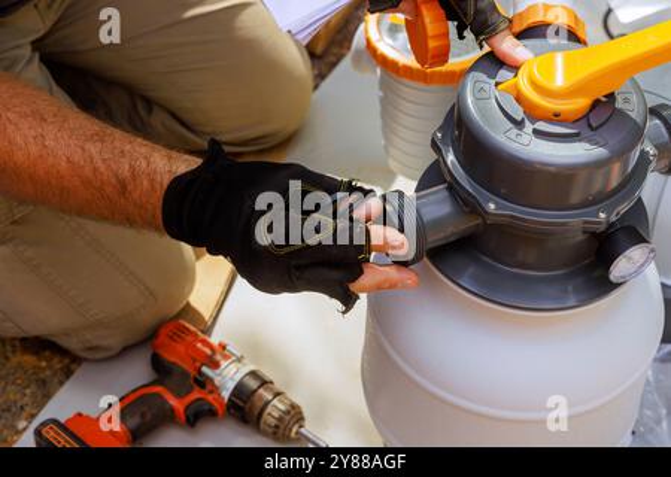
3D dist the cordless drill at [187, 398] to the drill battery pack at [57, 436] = 13 cm
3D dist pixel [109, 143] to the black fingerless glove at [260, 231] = 18 cm
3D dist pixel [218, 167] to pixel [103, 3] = 43 cm
